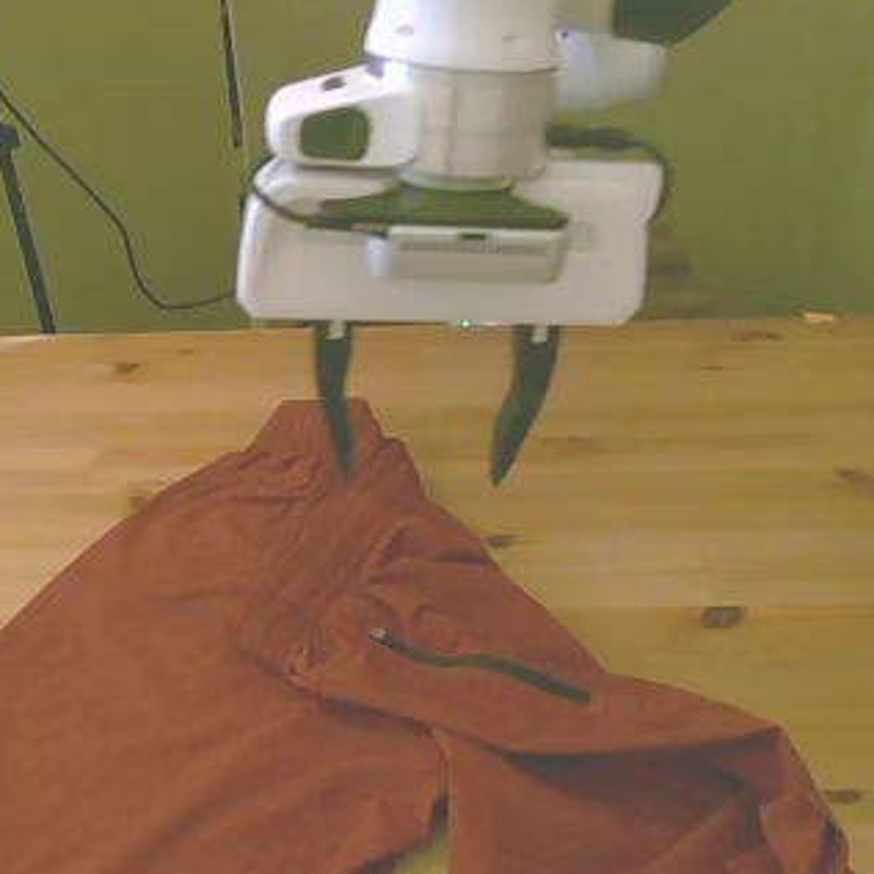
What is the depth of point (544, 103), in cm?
47.1
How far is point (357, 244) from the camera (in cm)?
50.7
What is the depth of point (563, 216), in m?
0.510
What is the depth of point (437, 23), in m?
0.446
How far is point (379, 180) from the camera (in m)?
0.483
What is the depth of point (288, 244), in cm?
50.5
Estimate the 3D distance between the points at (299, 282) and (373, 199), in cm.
5.3
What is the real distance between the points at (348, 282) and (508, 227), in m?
0.080
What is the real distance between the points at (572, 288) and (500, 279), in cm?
3.6
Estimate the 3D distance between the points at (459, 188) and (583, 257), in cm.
7.5
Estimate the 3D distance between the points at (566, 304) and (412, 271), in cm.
7.9
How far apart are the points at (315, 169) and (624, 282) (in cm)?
16.1
